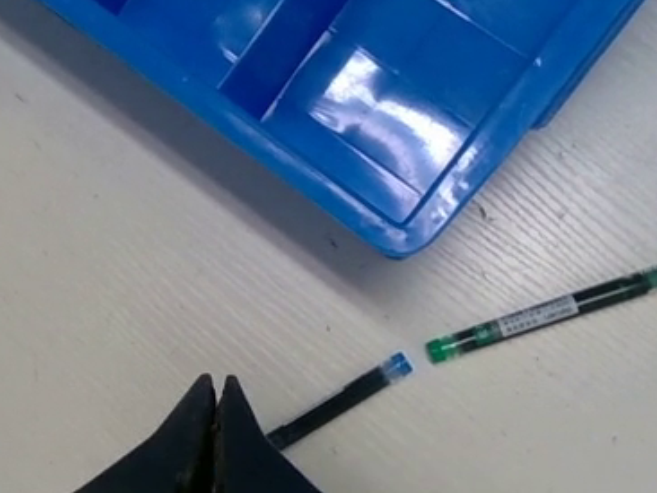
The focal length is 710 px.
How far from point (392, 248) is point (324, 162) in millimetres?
95

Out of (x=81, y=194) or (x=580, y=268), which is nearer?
(x=580, y=268)

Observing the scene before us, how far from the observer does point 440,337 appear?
0.963 feet

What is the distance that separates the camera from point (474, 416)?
0.951 ft

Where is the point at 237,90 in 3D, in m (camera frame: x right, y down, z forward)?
(-0.034, -0.057, 0.261)

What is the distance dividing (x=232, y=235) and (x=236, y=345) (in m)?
0.048

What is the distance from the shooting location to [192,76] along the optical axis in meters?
0.226

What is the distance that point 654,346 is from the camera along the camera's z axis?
28.6 cm

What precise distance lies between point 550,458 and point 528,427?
1.5 cm

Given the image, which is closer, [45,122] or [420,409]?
[420,409]

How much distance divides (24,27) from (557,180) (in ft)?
0.811

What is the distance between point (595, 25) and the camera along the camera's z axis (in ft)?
0.709

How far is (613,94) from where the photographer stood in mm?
297

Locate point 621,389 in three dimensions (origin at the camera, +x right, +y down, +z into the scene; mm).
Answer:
(115, 57, 286)

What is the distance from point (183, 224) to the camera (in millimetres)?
309

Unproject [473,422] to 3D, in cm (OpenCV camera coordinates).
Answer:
(5.9, 7.2, 29.0)

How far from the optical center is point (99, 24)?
0.756 ft

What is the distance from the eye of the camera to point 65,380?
0.308 metres

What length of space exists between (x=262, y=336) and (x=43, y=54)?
16.7 centimetres

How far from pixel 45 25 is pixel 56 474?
20.9 centimetres

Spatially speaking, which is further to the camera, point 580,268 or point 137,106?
point 137,106
